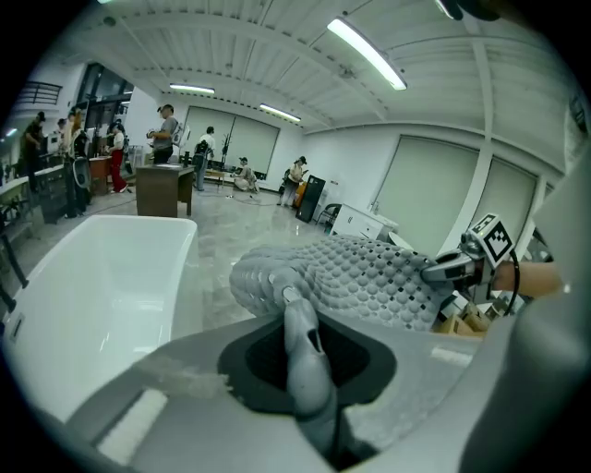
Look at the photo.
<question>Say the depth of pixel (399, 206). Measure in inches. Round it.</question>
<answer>~87 inches</answer>
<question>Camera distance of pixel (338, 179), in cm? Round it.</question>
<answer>~338 centimetres</answer>
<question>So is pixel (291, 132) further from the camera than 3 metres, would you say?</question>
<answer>yep</answer>
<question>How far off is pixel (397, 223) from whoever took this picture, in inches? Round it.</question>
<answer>~88 inches</answer>
